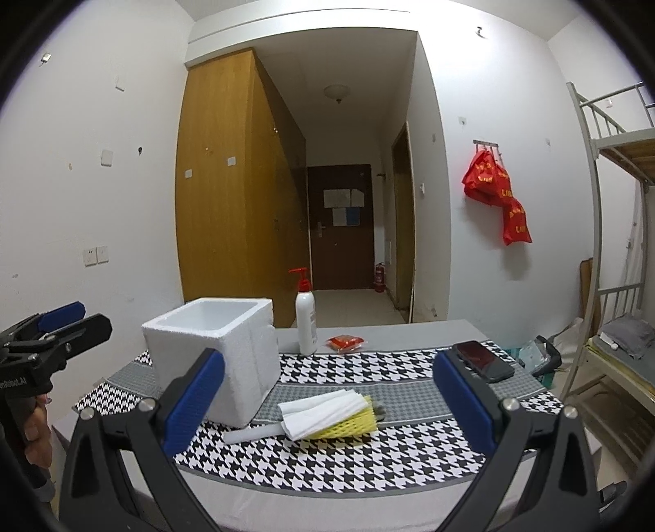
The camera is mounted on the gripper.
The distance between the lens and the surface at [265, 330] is 15 in.
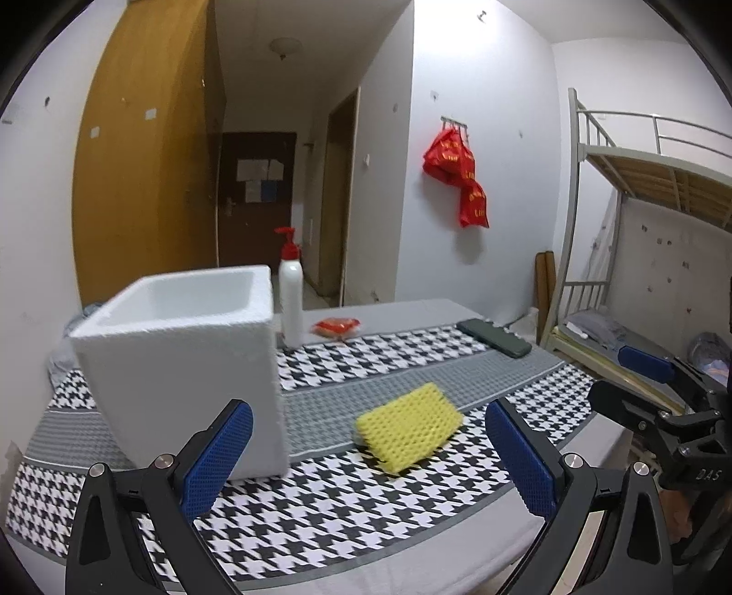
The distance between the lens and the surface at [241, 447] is 4 in.
